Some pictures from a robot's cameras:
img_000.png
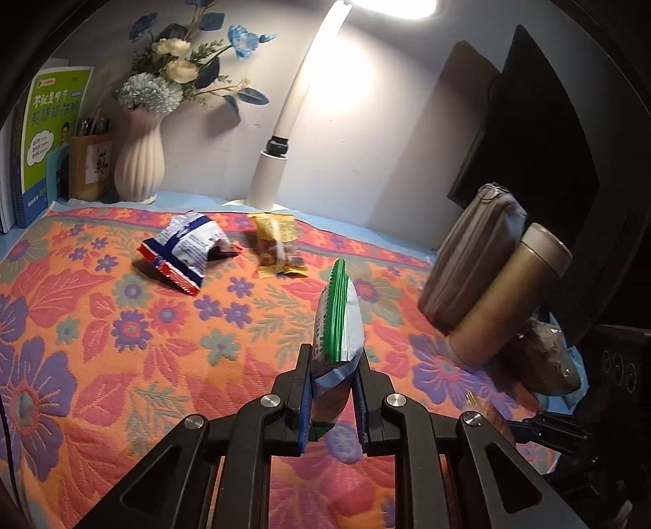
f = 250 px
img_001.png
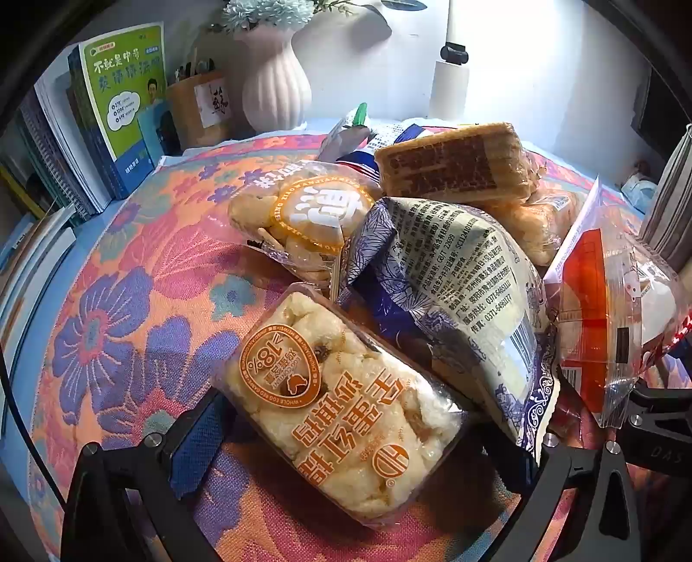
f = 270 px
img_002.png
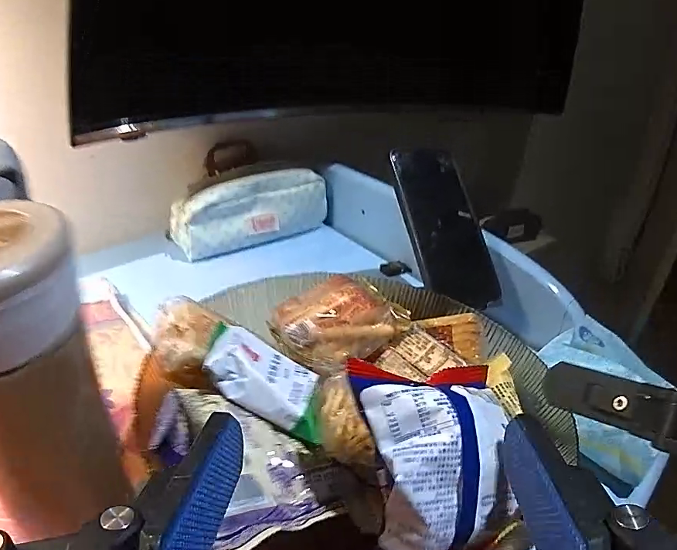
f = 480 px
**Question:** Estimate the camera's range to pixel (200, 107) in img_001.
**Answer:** Depth: 248 mm.

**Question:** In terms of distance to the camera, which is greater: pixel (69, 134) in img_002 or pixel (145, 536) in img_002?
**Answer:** Pixel (69, 134) in img_002 is more distant.

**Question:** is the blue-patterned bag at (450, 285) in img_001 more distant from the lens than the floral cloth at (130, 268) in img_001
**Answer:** No.

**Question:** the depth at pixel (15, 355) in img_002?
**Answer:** Roughly 119 mm.

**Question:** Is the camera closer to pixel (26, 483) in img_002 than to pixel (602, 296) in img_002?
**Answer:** Yes.

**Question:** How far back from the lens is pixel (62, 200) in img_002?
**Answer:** It's 470 mm away.

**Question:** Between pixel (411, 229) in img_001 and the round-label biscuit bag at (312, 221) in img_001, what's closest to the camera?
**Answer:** Pixel (411, 229) in img_001 is closest.

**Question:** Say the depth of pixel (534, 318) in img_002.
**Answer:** 437 mm from the camera.

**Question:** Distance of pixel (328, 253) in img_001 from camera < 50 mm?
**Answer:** No.

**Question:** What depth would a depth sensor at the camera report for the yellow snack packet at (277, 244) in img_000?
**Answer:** 286 mm or so.

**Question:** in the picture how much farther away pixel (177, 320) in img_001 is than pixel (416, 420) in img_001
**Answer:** 53 mm more distance.

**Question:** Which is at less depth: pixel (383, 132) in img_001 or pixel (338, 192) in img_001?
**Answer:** Should be pixel (338, 192) in img_001.

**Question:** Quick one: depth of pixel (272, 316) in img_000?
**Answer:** Roughly 239 mm from the viewpoint.

